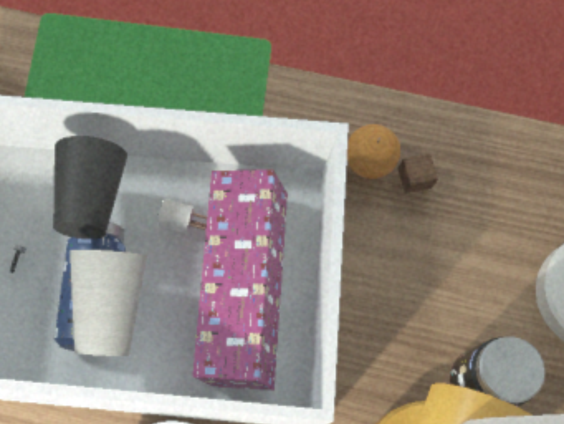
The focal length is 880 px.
### How far away from the viewer does the cup at (x=86, y=184) sit?
About 34.0 in from the camera.

### Looking at this photo, what's the depth of point (x=248, y=221)?
Roughly 35.6 in.

### Distance of point (x=57, y=275) from the lens?
About 37.6 in.

### How far does the camera sit from point (x=71, y=88)?
Maybe 40.4 in.

### What's the distance to point (x=86, y=105) from the camera position?
35.2 in, roughly.

### How far back from the lens is point (x=95, y=156)?
Point (x=95, y=156) sits about 34.3 in away.

### How far would I have to move to get from the cup at (x=86, y=184) to point (x=57, y=275) in a straight line?
5.7 in

### Can you measure point (x=71, y=88) to point (x=95, y=156)?
About 7.4 in apart.

